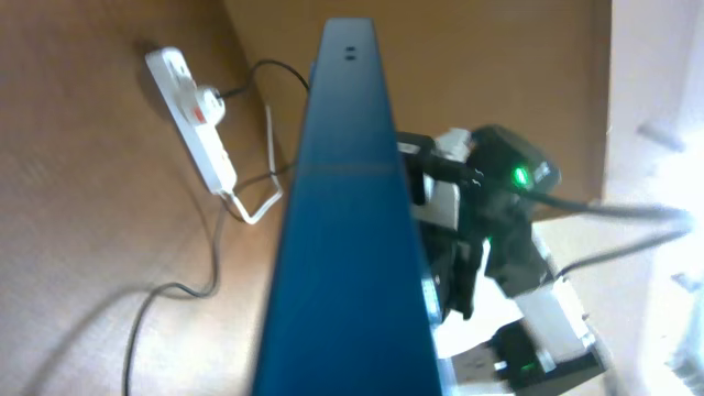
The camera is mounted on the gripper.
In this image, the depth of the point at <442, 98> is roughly 839 millimeters.
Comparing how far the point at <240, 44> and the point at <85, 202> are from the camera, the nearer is the point at <85, 202>.
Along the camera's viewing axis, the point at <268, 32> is 827 millimeters out.
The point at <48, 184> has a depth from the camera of 291 millimeters.
